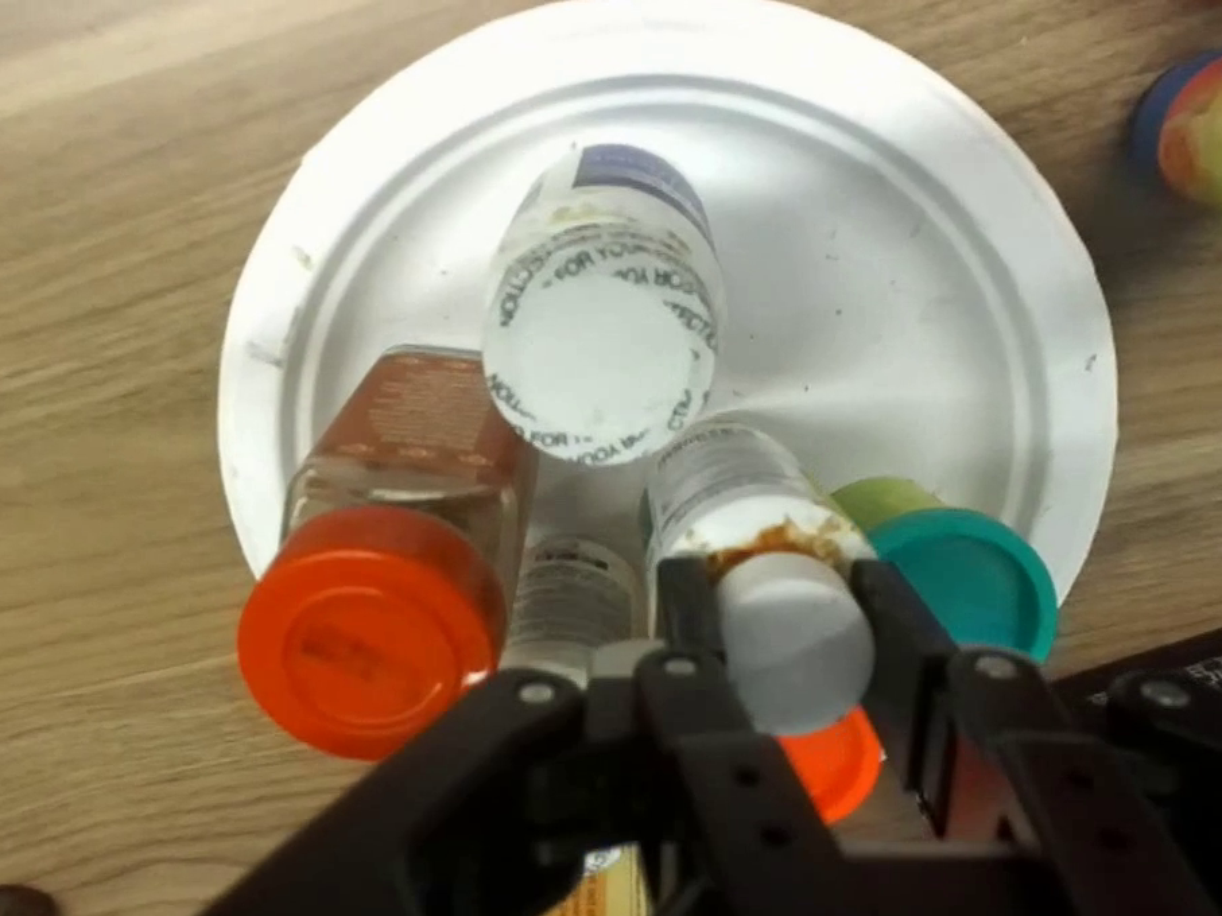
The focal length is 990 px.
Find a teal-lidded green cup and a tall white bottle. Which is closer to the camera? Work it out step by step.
Teal-lidded green cup: pixel (968, 578), depth ≈ 21.7 cm
Tall white bottle: pixel (728, 480), depth ≈ 18.4 cm
Comparison: 18.4 < 21.7
Closer to the camera: tall white bottle
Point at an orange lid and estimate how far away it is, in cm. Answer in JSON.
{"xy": [835, 767], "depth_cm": 23.7}
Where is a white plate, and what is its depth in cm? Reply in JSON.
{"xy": [976, 257], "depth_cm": 22.2}
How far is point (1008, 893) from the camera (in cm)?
9.0
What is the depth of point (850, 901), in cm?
7.9
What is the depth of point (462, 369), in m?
0.234
